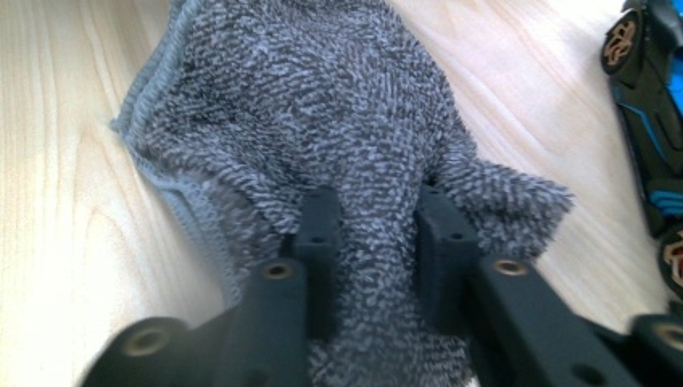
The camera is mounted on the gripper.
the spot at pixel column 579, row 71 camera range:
0.150 metres
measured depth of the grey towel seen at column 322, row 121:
0.094 metres
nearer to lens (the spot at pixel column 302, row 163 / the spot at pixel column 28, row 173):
the spot at pixel column 302, row 163
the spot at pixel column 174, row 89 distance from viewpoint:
0.100 metres
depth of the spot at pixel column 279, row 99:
0.095 metres
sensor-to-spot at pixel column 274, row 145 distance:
0.095 metres
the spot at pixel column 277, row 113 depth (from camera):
0.095 metres
